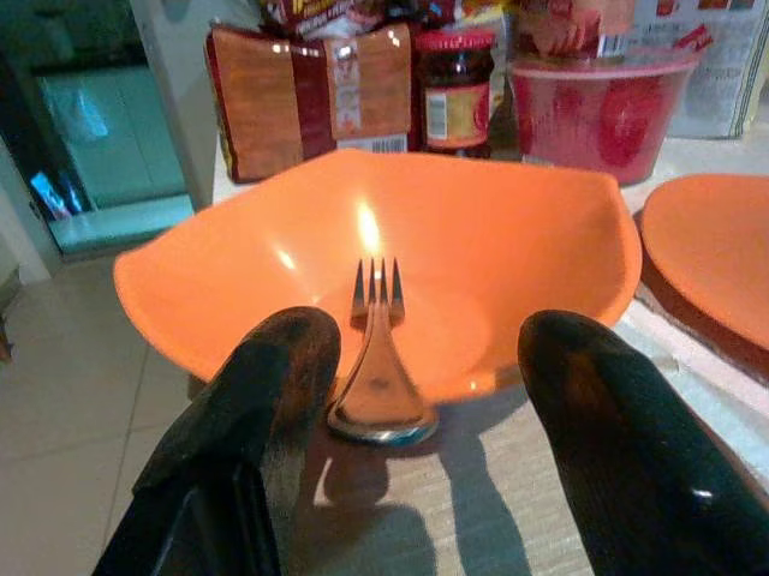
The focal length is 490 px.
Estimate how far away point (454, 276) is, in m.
0.24
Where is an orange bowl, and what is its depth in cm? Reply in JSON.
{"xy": [228, 264], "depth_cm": 21.3}
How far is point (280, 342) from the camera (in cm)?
8.3
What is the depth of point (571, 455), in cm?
8.1
